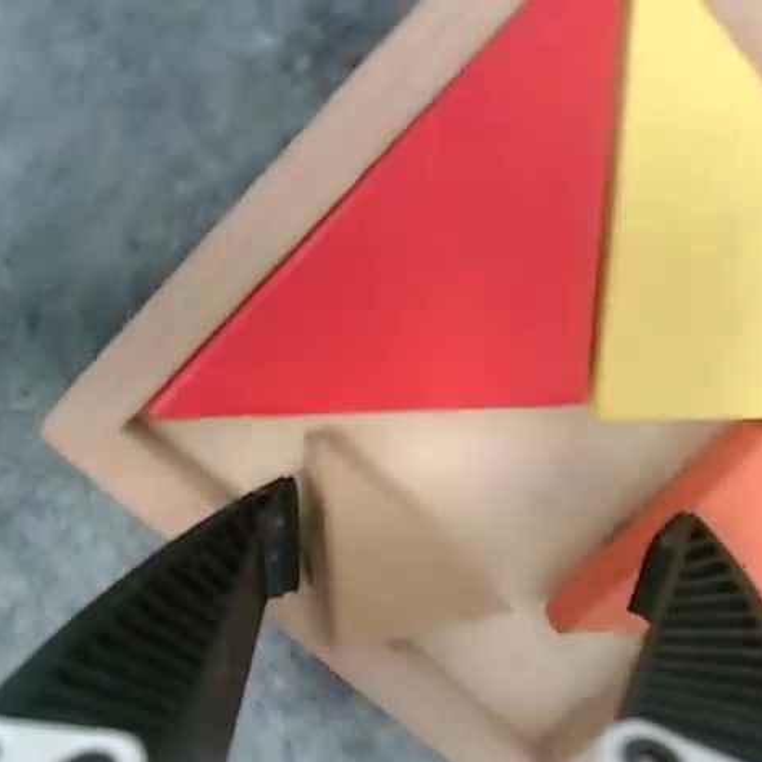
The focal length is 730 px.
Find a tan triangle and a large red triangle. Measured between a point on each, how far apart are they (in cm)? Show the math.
Tan triangle: at (396, 580), depth ≈ 12.5 cm
Large red triangle: at (438, 291), depth ≈ 10.9 cm
Gap across the image ≈ 4.8 cm
Depth gap = 12.5 − 10.9 = 1.6 cm
Distance = √(gap across the image² + depth gap²) = √(4.8² + 1.6²) = 5.1 cm
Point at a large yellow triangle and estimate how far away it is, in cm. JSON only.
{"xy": [725, 275], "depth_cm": 11.0}
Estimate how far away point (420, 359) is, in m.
0.11
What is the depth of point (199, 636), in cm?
9.2
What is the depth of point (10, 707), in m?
0.08
